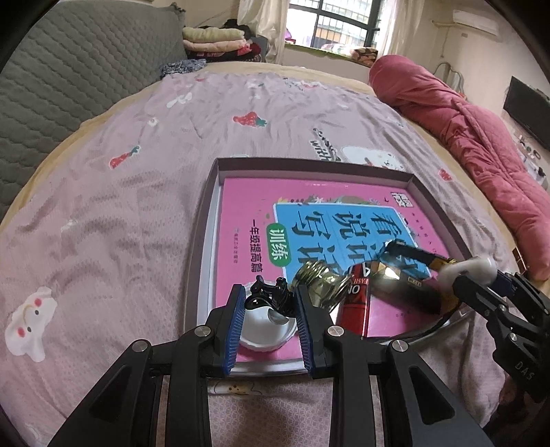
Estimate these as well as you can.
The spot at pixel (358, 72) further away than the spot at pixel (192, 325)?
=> yes
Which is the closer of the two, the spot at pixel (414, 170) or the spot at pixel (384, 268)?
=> the spot at pixel (384, 268)
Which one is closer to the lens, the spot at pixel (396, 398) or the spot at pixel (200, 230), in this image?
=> the spot at pixel (396, 398)
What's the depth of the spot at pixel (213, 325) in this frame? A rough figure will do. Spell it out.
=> eight centimetres
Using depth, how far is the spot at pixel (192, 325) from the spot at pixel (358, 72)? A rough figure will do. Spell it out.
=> three hundred twenty-four centimetres
